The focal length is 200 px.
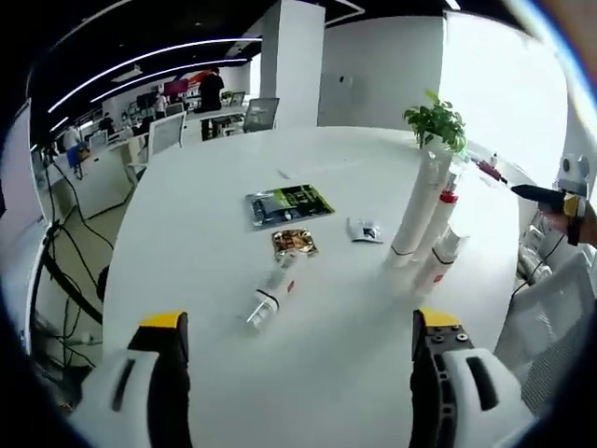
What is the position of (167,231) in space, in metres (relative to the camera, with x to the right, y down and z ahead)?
(-0.262, 0.014, 0.319)

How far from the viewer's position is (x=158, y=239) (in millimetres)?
300

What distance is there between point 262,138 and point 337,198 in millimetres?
569

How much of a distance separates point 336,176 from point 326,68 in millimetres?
3658

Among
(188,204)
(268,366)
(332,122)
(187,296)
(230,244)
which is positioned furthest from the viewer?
(332,122)

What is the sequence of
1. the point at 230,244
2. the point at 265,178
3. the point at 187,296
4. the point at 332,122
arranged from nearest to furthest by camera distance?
1. the point at 187,296
2. the point at 230,244
3. the point at 265,178
4. the point at 332,122

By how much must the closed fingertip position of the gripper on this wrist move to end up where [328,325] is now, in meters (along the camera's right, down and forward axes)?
(0.034, 0.067, 0.082)

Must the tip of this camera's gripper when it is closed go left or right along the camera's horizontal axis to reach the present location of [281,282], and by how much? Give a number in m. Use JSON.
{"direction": "left", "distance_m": 0.022}

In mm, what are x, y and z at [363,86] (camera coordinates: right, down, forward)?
(967, -2174, 2447)

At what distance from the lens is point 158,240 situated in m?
0.298

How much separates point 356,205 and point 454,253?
0.253 metres

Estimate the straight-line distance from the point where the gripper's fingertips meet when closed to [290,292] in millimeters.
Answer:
123

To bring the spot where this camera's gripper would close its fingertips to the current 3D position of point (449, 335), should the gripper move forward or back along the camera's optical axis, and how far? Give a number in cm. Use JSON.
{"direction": "back", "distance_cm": 6.2}

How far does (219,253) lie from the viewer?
28.7 cm

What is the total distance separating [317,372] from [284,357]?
1.51 inches

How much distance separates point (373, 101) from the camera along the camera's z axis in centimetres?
242.6

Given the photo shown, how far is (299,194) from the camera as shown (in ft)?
1.392

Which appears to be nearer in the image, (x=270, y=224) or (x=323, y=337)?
(x=323, y=337)

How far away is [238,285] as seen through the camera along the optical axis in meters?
0.245

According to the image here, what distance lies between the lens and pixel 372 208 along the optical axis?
400 millimetres

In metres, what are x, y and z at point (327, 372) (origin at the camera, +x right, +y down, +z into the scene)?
(0.027, 0.154, 0.160)

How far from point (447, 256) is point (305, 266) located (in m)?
0.189

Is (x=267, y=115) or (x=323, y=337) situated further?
(x=267, y=115)

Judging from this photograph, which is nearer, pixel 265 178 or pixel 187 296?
pixel 187 296

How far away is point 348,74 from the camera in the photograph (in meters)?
2.539

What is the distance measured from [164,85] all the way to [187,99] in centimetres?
77.2

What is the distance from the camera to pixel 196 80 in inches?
132.15
